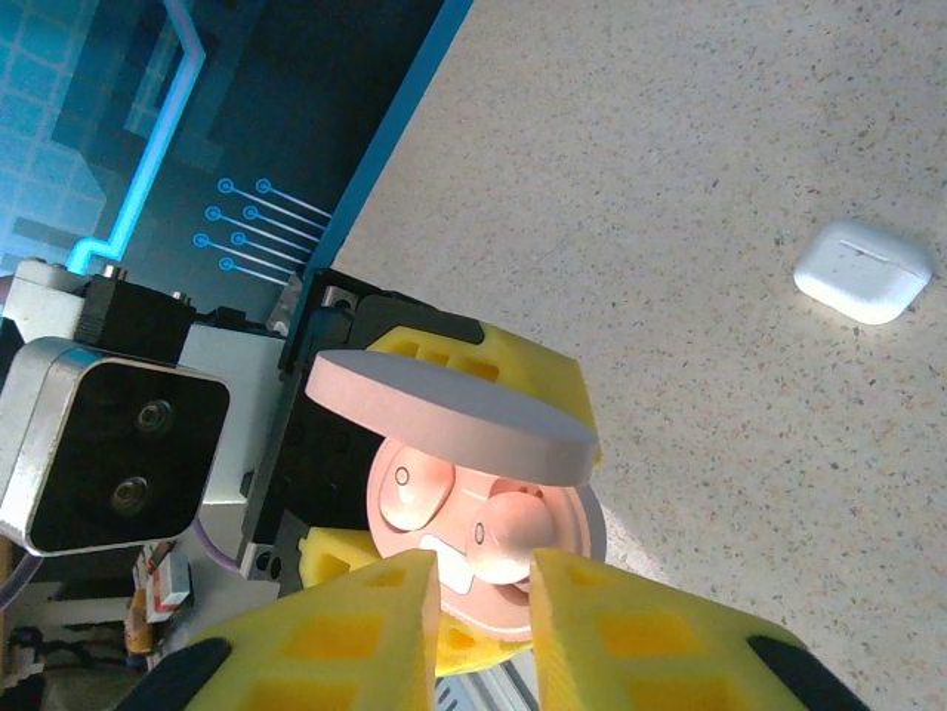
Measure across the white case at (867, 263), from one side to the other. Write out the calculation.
Real size ≈ 4.6 cm
Edges: (842, 312), (885, 231)
Size in pixels = sqrt((885 - 842)^2 + (312 - 231)^2) = 92 px
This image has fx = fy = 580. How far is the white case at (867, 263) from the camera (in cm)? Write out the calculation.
Depth = focal length * real size / size in pixels = 580 * 4.6 / 92 = 29.0 cm
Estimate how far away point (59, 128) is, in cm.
57.1
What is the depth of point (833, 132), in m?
0.344
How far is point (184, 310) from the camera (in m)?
0.141
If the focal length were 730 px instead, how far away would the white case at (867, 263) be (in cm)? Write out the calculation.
Depth = focal length * real size / size in pixels = 730 * 4.6 / 92 = 36.5 cm
